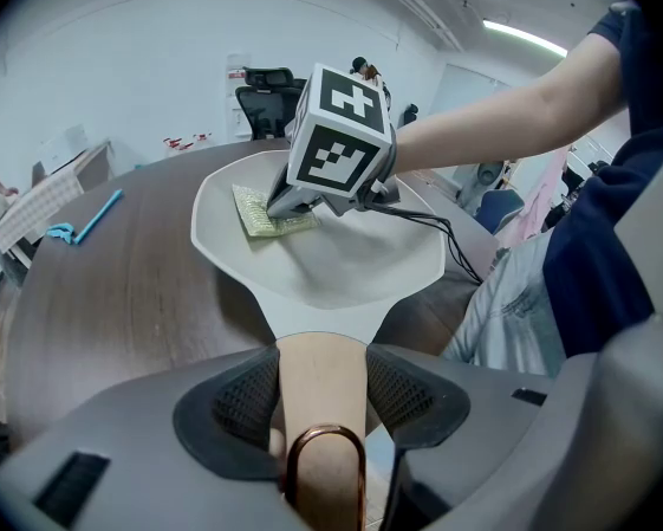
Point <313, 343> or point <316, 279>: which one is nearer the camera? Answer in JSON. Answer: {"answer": "point <313, 343>"}
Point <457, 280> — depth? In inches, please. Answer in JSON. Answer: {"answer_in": 12.0}
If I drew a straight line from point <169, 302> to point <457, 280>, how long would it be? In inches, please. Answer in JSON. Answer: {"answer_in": 18.3}
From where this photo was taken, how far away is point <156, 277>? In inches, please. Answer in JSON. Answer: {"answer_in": 7.5}
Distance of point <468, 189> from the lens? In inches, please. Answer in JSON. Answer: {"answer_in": 72.5}
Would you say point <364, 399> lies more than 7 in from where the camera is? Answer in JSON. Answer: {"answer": false}
